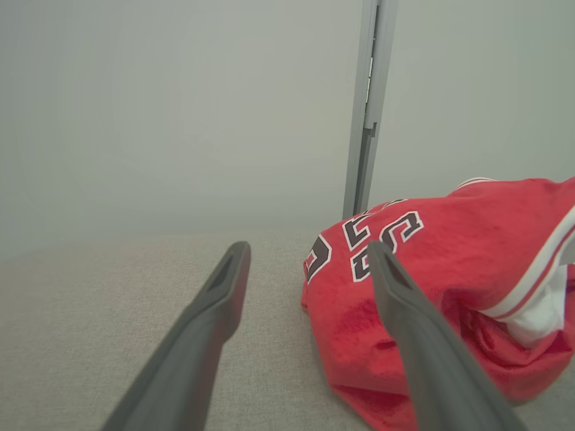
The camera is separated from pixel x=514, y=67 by 65.9 cm.
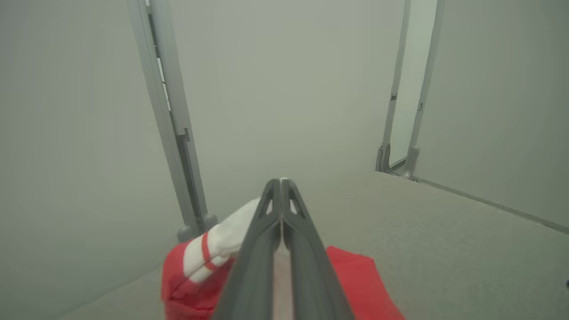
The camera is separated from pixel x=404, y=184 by 52.7 cm.
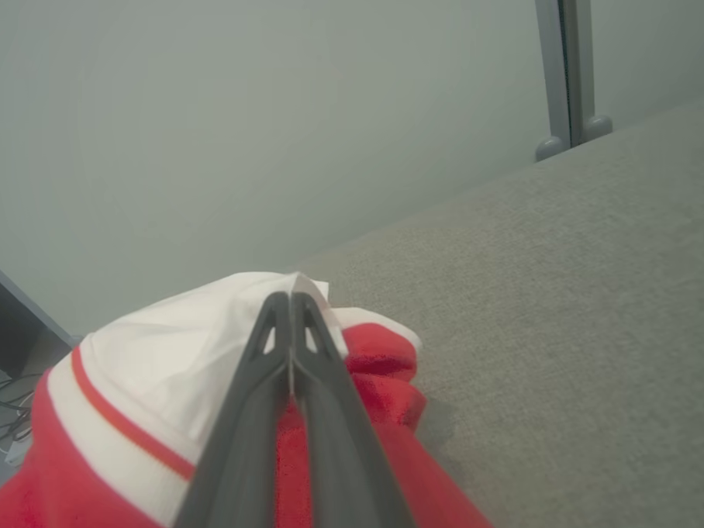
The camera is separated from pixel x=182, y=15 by 45.9 cm.
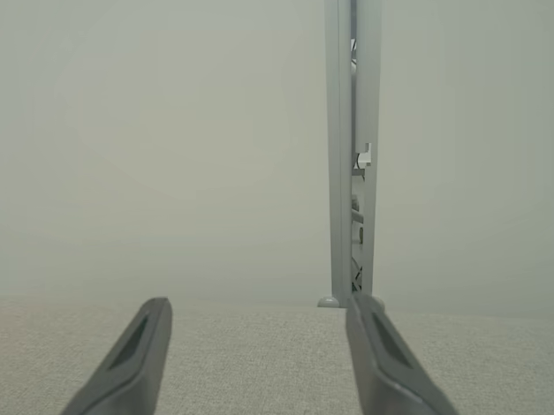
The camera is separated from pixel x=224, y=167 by 73.6 cm.
